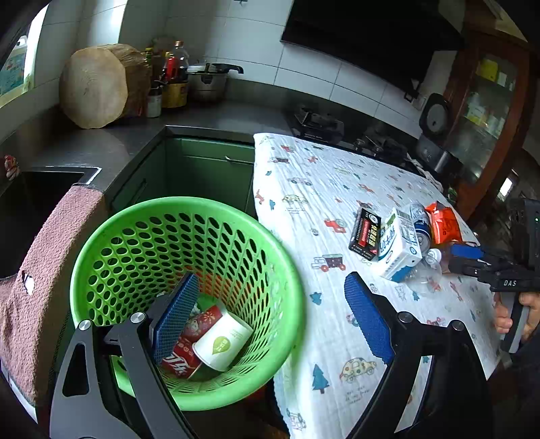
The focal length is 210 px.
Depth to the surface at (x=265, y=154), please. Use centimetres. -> 49.6 centimetres.
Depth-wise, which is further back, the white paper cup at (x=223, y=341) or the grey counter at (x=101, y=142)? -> The grey counter.
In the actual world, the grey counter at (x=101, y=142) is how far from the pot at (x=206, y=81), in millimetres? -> 507 millimetres.
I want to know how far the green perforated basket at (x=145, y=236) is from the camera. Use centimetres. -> 27.6 centimetres.
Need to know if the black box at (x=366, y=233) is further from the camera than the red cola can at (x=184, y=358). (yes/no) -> Yes.
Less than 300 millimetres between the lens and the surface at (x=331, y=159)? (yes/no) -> No.
